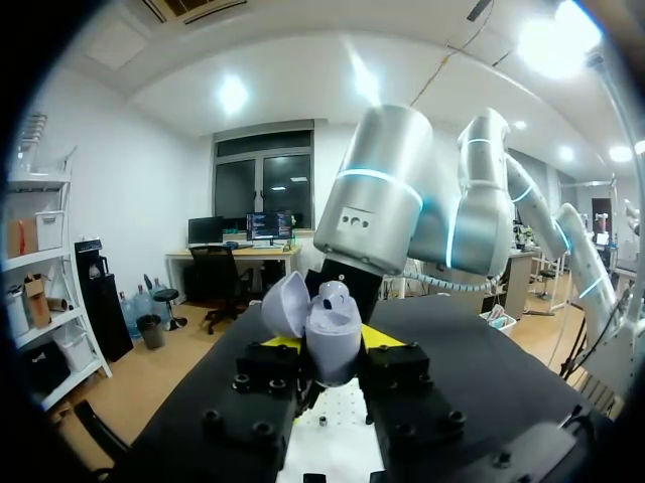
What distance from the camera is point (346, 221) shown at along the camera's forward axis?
18.2cm

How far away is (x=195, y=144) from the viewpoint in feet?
8.321

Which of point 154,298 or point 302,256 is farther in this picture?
point 302,256

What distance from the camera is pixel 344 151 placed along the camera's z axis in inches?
107.35

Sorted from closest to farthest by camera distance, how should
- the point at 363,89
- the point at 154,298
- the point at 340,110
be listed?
the point at 154,298, the point at 363,89, the point at 340,110

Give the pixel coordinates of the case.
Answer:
(329, 320)

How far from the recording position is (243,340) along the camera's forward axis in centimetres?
42.9

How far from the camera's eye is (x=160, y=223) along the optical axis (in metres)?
2.007

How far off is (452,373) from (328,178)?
2753 millimetres

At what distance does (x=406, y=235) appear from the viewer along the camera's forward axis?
0.189 m

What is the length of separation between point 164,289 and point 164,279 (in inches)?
13.92

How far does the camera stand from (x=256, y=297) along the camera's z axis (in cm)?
240.3

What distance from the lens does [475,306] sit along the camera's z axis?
52.97 inches

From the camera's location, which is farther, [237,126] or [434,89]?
[237,126]

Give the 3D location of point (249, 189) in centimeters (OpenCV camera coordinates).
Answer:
(-123.2, -84.3, 292.1)

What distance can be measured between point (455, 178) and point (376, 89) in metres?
1.617

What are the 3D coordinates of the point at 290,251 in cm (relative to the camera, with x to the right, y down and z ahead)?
(-43.8, 5.2, 222.2)

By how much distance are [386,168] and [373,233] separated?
6.4 cm
